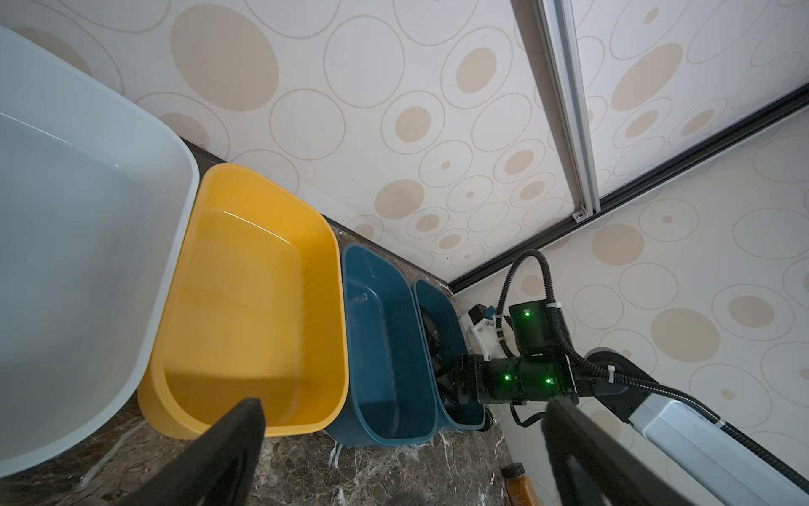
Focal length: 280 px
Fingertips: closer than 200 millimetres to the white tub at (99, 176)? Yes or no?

no

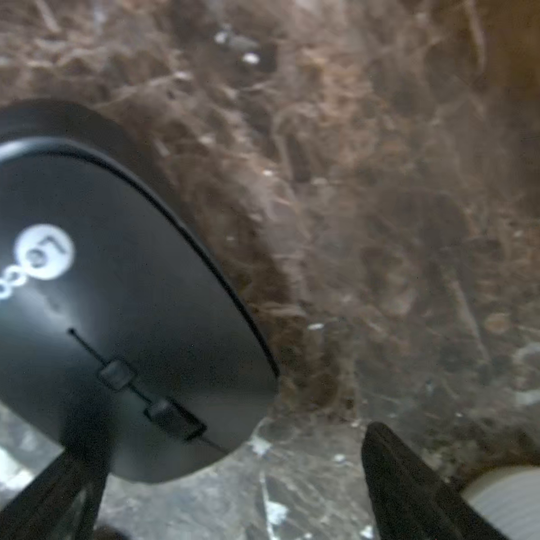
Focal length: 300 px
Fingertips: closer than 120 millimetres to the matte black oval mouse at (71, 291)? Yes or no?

yes

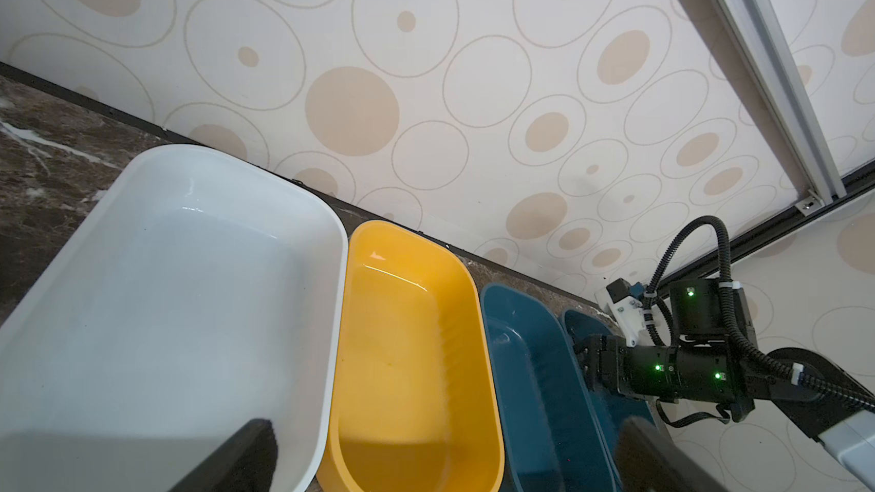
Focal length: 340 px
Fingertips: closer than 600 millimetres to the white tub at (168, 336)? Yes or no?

yes

